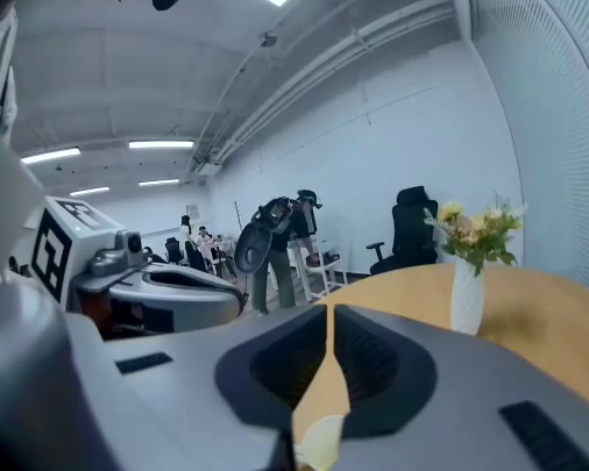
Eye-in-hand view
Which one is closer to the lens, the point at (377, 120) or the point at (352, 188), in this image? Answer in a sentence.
The closer one is the point at (377, 120).
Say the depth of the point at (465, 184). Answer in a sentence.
The depth is 4.0 ft.
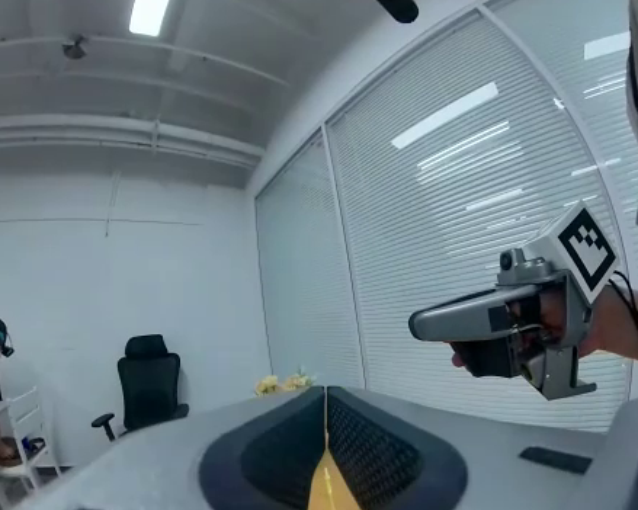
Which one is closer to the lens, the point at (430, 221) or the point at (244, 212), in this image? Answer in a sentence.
The closer one is the point at (430, 221).
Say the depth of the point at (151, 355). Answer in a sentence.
The depth is 4.9 ft.
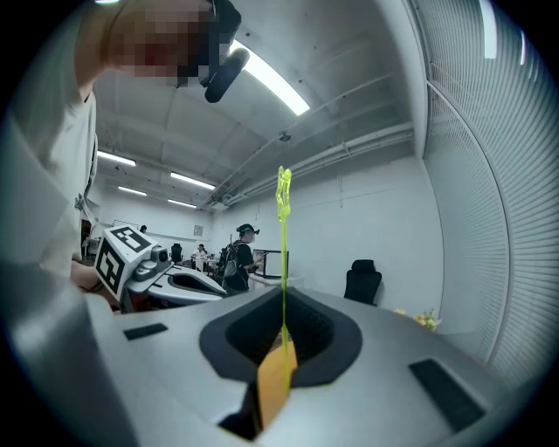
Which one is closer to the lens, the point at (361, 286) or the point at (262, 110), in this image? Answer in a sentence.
The closer one is the point at (361, 286).
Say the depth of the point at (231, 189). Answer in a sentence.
The depth is 15.1 ft.
